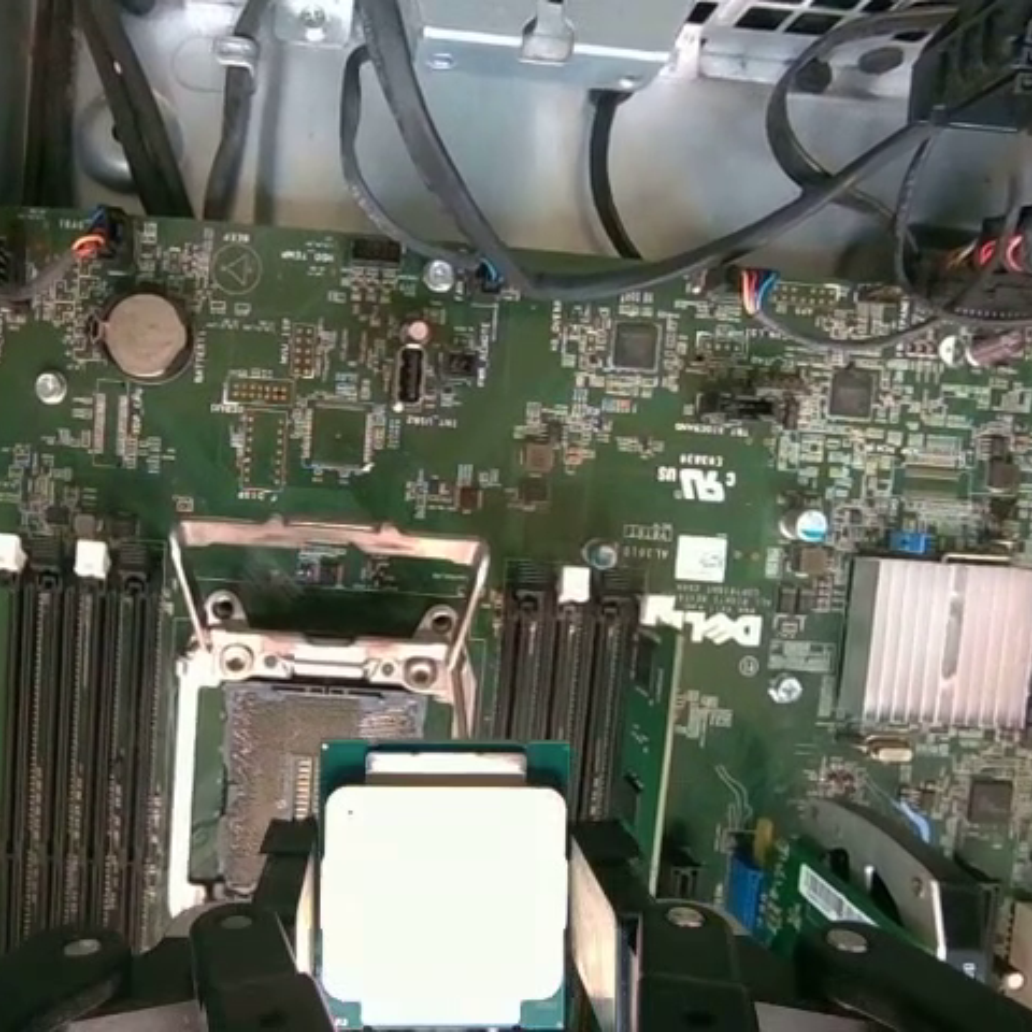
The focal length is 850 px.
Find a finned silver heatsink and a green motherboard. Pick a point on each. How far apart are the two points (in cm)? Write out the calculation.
Finned silver heatsink: pixel (940, 641), depth ≈ 21.7 cm
Green motherboard: pixel (357, 431), depth ≈ 21.9 cm
Offset across the image ≈ 16.0 cm
Depth offset = 21.9 − 21.7 = 0.2 cm
Total distance = √(offset across the image² + depth offset²) = √(16.0² + 0.2²) = 16.0 cm
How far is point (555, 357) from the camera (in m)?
0.220
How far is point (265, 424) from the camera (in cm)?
21.8
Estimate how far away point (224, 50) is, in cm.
22.2
